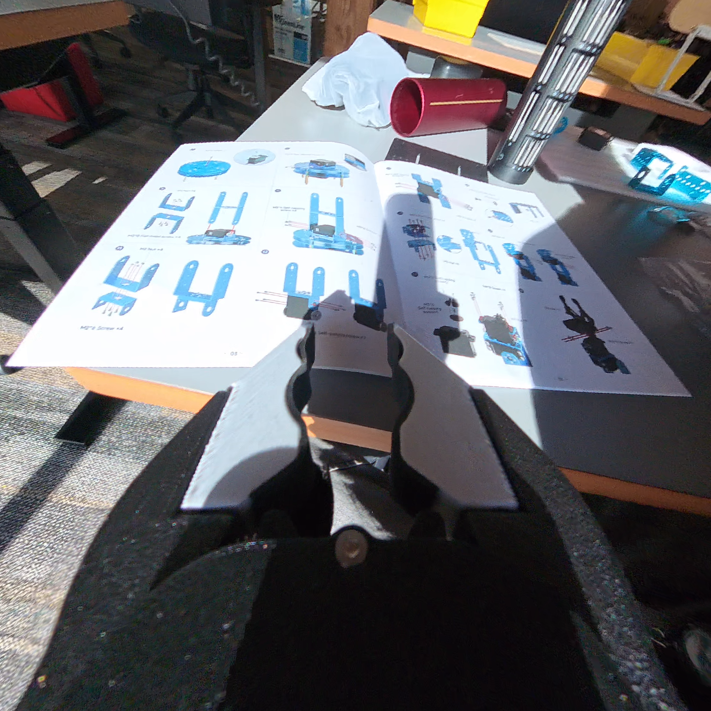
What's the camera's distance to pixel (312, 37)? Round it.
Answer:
3.07 m
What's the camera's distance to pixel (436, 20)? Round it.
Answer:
1.06 m
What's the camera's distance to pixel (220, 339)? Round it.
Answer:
0.16 m
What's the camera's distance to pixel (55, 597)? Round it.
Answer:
0.63 m
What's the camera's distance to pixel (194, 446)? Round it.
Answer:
0.07 m
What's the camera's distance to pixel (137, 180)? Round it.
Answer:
1.51 m
